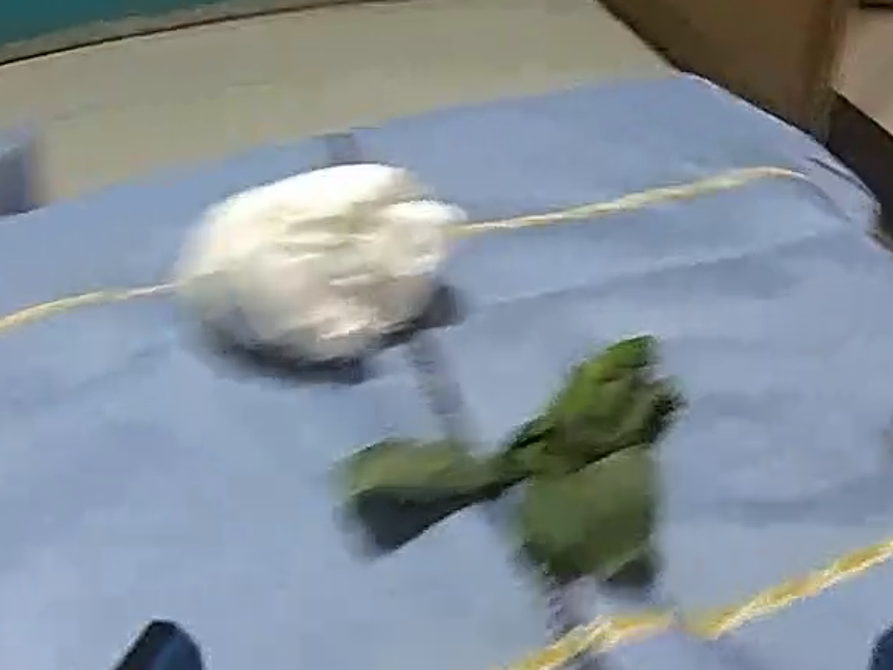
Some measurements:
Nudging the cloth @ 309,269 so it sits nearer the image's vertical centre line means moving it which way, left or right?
right
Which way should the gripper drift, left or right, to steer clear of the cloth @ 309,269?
right
